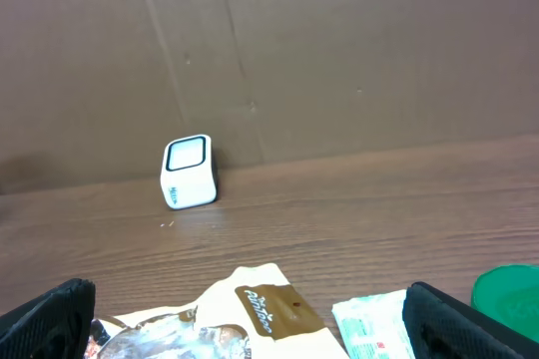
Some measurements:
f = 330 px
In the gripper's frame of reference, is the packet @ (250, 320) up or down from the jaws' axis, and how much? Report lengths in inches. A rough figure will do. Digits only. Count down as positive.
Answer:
6
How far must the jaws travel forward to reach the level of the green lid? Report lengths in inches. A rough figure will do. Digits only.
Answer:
3
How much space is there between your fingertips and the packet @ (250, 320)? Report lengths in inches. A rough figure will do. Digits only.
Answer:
8
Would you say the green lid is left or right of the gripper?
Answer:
right
